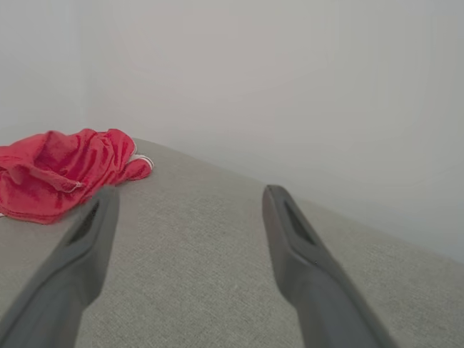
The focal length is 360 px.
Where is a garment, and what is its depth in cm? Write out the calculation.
Pixel: (45, 172)
Edge pixels: (45, 133), (68, 210)
Size in the image = √((68 - 45)² + (210 - 133)²) = 80 px
Actual size ≈ 8.9 cm
Depth = focal length × actual size / size in the image = 360 × 8.9 / 80 = 40.0 cm
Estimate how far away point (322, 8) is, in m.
0.483
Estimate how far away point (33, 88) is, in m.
0.938
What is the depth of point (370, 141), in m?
0.501
